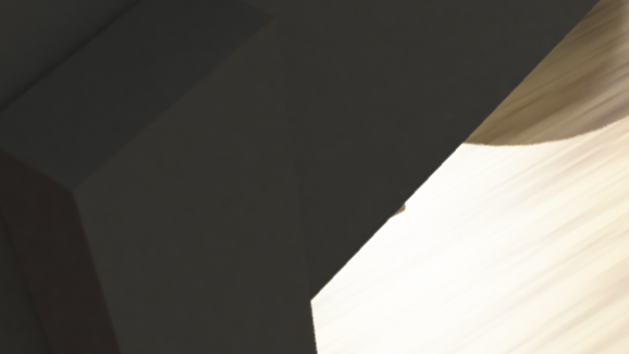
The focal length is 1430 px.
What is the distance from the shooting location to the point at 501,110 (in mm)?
650

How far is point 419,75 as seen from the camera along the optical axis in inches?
15.58

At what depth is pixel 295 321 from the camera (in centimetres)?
33.9

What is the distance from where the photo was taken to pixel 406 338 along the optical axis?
56.7cm

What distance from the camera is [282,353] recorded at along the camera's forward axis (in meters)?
0.34

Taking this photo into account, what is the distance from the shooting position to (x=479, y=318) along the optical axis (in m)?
0.57

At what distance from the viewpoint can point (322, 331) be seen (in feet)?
1.88

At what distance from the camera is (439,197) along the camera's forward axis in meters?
0.62

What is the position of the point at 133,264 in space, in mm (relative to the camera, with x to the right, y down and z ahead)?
(-34, 17, 273)

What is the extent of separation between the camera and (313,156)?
36.7cm
